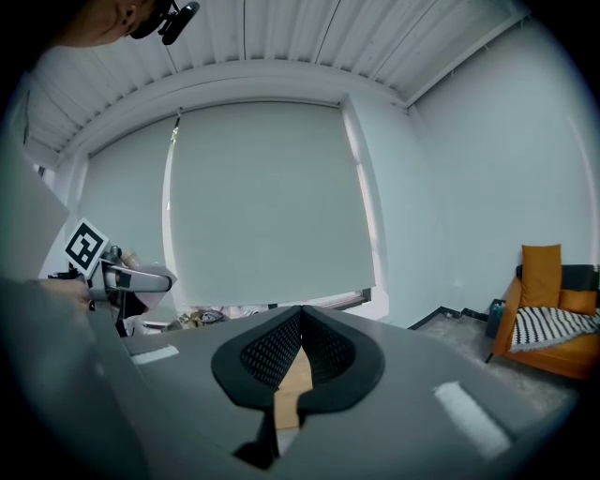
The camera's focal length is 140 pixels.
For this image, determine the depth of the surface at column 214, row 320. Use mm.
Maybe 740mm.
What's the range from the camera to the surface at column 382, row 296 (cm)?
That's 108cm.
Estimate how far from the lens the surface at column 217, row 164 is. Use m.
It's roughly 1.01m from the lens.
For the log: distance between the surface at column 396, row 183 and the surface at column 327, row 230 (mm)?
~772mm
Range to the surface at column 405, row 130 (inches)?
The camera is 48in from the surface at column 405, row 130.
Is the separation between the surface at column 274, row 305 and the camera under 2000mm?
Yes.
